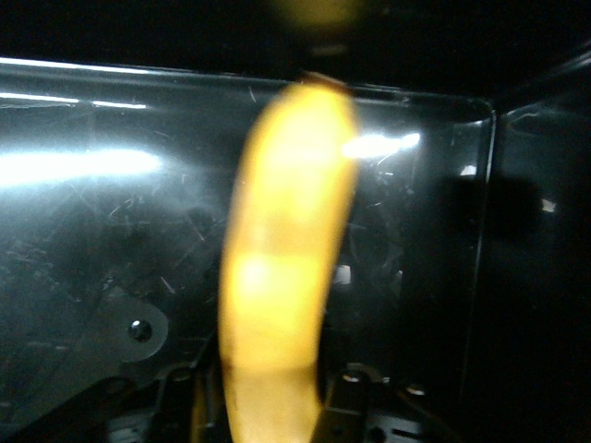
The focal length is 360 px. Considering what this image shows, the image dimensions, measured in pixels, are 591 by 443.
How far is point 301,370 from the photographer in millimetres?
123

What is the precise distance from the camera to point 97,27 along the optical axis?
0.394ft

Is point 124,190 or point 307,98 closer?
point 307,98

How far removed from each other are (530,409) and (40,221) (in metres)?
0.21

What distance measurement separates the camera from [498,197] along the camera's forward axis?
156 millimetres

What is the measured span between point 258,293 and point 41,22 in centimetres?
11.7

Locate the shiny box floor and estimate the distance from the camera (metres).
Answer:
(83, 239), 0.151 metres

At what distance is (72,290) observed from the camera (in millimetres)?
153

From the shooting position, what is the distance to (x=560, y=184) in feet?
0.42

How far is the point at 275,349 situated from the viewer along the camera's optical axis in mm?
121

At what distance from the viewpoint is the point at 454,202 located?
0.16 meters

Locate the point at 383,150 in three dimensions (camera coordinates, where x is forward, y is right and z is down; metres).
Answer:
(0.158, 0.038, -0.033)

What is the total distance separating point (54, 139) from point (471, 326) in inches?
7.90

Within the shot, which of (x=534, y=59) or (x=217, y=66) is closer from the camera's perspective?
(x=534, y=59)

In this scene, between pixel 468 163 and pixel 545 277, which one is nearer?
pixel 545 277

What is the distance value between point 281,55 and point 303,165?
4.7 cm

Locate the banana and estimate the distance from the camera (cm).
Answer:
(282,276), 11.9 cm

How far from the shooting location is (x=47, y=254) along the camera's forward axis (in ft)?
0.49

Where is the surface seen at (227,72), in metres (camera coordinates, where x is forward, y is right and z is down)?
(0.148, -0.029, -0.063)
